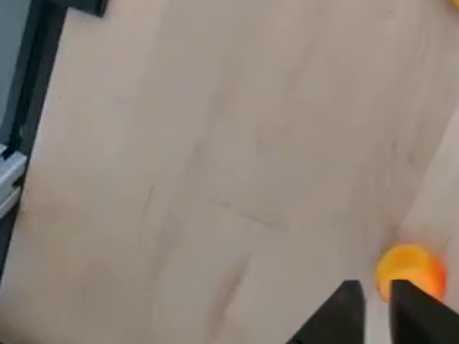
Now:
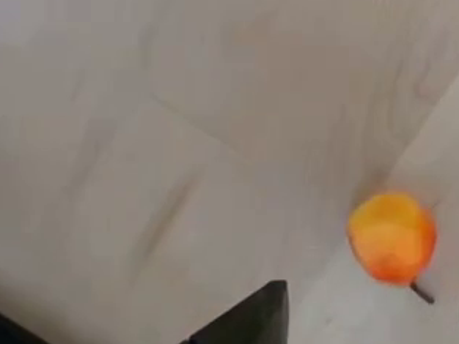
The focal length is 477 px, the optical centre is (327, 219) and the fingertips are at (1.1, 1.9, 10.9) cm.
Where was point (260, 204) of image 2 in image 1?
[302, 269]
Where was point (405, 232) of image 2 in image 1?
[420, 274]
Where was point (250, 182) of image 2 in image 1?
[291, 253]
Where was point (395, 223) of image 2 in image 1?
[410, 268]
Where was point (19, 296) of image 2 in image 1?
out of view
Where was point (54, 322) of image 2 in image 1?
out of view
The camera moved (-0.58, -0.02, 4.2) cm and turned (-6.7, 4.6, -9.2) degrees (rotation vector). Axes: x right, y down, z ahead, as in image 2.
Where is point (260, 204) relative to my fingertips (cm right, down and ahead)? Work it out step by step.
Same point in image 1: (302, 269)
Lens distortion: small
Without the rotation = (302, 269) rotated by (6.7, -4.6, 9.2) degrees = (260, 206)
Disparity in y = 206 − 204 = 2 px, too small to triangulate
Depth ≈ 18.4 cm
Right of the camera = (x − centre x) × depth ÷ focal length = (260 − 327) × 18.4 ÷ 477 = -2.6 cm
Down from the camera = (y − centre y) × depth ÷ focal length = (204 − 219) × 18.4 ÷ 477 = -0.6 cm
Offset = (right, down, depth) − fingertips = (-2.6, -0.6, 18.4) − (1.1, 1.9, 10.9) = (-3.7, -2.5, 7.5) cm
Is that point where the fingertips would close? no
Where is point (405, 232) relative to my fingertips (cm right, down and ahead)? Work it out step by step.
Same point in image 1: (420, 274)
Lens distortion: small
Without the rotation = (420, 274) rotated by (6.7, -4.6, 9.2) degrees = (375, 229)
Disparity in x = 375 − 405 = -30 px
Pixels from centre = 375 − 327 = 48 px
Depth = (focal length × move right − pixels from centre × move ahead) ÷ disparity = (477 × (-0.58) − 48 × 4.2) ÷ (-30) = (-276.66 − 201.6) ÷ (-30) = -478.26 ÷ (-30) = 15.9 cm
Right of the camera = (x − centre x) × depth ÷ focal length = (405 − 327) × 15.9 ÷ 477 = 2.6 cm
Down from the camera = (y − centre y) × depth ÷ focal length = (232 − 219) × 15.9 ÷ 477 = 0.4 cm
Offset = (right, down, depth) − fingertips = (2.6, 0.4, 15.9) − (1.1, 1.9, 10.9) = (1.5, -1.5, 5.0) cm
Is that point where the fingertips would close? no
